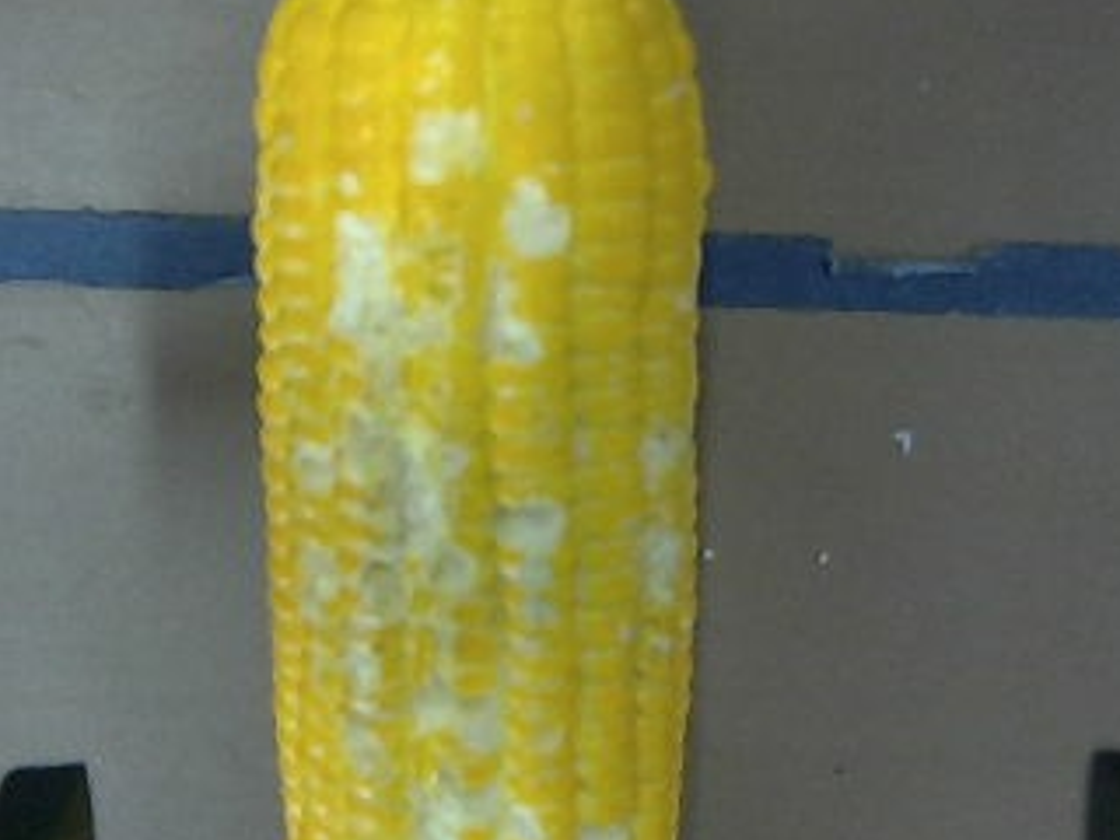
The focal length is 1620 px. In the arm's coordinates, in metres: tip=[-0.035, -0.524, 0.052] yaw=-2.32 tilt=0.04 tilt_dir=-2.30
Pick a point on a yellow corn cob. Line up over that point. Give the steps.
Yellow corn cob: at (477, 113)
Where the gripper would land: (564, 748)
Gap right in the picture ~ -0.008 m
Gap up in the picture ~ 0.068 m
Picture right, in the arm's axes = (cos(yaw), sin(yaw)) = (cos(-2.32), sin(-2.32)) = (-0.681, -0.732)
Picture up, in the arm's axes = (-sin(yaw), cos(yaw)) = (0.732, -0.681)
Move = gap right * picture right + gap up * picture up = -0.008 * (-0.681, -0.732) + 0.068 * (0.732, -0.681) = (0.055, -0.040) m
Target = tip + move = (-0.035, -0.524) + (0.055, -0.040) = (0.020, -0.564) m
Length of the move = sqrt(0.055**2 + (-0.040)**2) = 0.068 m
Lined up before moving (within 0.02 m)? 0.068 >= 0.02, so no
